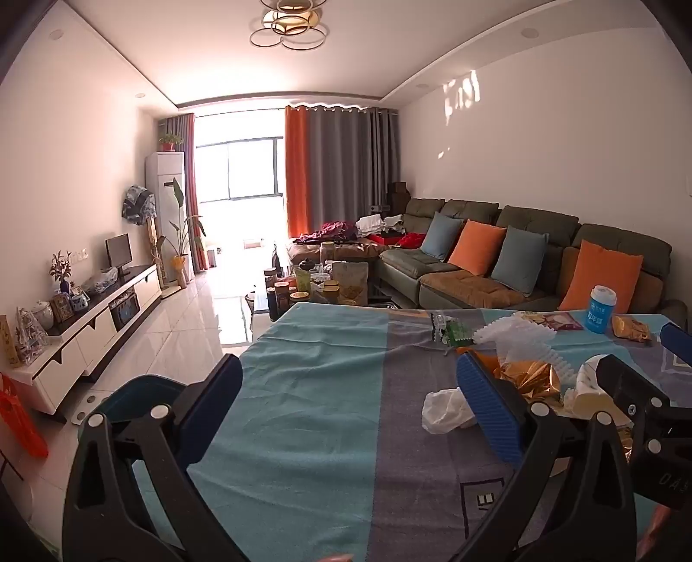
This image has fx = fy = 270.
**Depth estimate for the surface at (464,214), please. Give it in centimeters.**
The surface at (464,214) lies at roughly 205.5 centimeters from the camera.

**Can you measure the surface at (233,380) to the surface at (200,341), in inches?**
The distance of the surface at (233,380) from the surface at (200,341) is about 73.1 inches.

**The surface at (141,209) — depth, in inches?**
The camera sees the surface at (141,209) at a depth of 82.5 inches.

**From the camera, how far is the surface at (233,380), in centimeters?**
Along the camera's viewing axis, the surface at (233,380) is 9.2 centimeters out.

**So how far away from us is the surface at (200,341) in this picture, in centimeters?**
Seen from the camera, the surface at (200,341) lies at a depth of 160.8 centimeters.

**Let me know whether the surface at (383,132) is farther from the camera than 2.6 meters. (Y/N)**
Y

